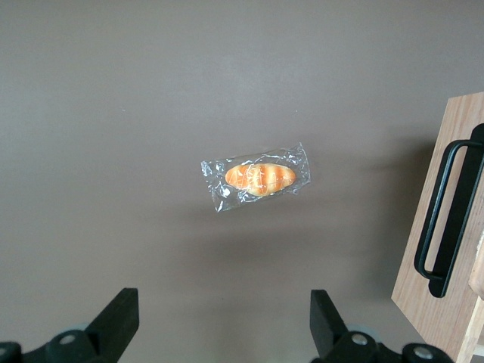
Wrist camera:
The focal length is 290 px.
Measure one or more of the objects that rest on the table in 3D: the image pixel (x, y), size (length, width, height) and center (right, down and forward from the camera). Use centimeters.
1. plastic wrapped bread: [236, 181]; [20.2, 10.1, 2.1]; [3.0, -0.9, 57.0] cm

